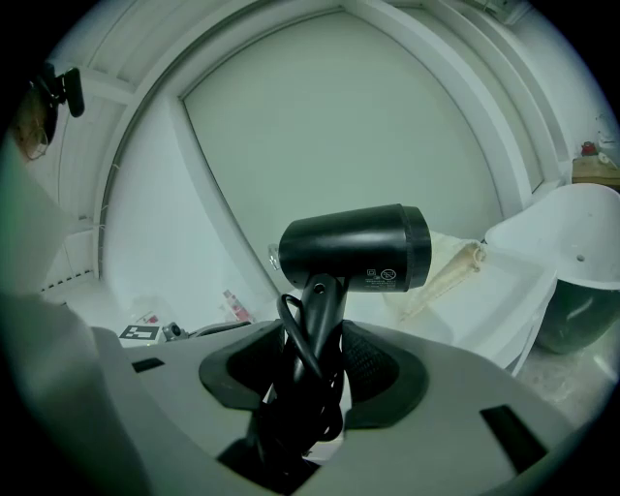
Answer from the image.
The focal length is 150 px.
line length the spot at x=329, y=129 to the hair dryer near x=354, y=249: 76.4 centimetres.
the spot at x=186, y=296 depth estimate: 68.0 centimetres.
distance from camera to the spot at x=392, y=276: 11.0 centimetres.
